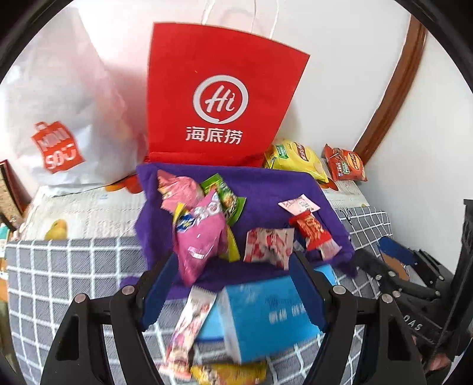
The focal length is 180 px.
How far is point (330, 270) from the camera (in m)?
0.215
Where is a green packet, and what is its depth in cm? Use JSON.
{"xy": [226, 197], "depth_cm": 26.7}
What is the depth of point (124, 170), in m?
0.284
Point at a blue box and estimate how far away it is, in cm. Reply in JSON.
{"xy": [265, 317], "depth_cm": 16.1}
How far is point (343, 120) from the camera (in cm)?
45.8
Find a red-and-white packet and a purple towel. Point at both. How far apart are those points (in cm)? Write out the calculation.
Red-and-white packet: at (268, 244), depth ≈ 25.0 cm
Purple towel: at (265, 184), depth ≈ 36.1 cm
Difference in the image plane ≈ 10.0 cm
Depth difference = 36.1 - 25.0 = 11.1 cm
Straight-line distance = √(difference in the image plane² + depth difference²) = √(10.0² + 11.1²) = 14.9 cm
